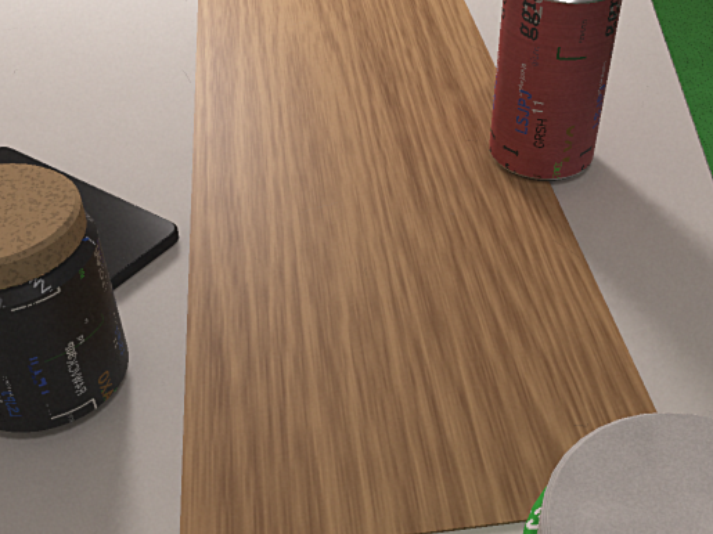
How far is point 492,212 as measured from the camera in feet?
1.750

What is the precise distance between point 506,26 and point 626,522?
350 millimetres

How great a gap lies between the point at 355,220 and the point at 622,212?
0.159 m

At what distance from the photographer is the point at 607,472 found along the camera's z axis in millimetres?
237

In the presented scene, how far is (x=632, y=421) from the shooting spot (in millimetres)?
250

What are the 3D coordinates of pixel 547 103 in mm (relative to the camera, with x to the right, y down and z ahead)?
(109, -94, 517)

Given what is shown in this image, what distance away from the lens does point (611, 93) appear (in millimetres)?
640

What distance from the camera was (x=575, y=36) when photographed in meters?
0.490

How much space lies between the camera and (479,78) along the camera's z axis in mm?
655

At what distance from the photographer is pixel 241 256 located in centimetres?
50.6

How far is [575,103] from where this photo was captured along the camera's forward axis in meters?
0.517

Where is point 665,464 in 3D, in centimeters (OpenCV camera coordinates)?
(8.3, 5.3, 23.9)

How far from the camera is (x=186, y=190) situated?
557 millimetres

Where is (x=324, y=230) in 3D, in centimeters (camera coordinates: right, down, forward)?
(-1.8, -2.1, 52.3)
